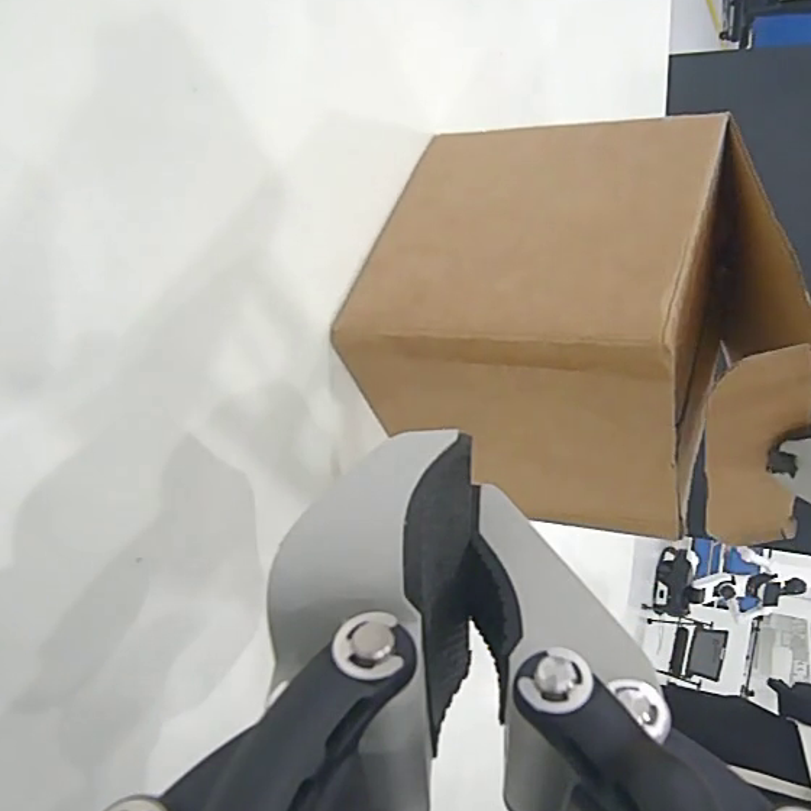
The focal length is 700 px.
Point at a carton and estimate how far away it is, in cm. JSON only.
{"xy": [542, 306], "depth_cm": 15.4}
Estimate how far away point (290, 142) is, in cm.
14.7
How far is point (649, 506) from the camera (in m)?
0.183
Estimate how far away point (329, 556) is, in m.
0.100
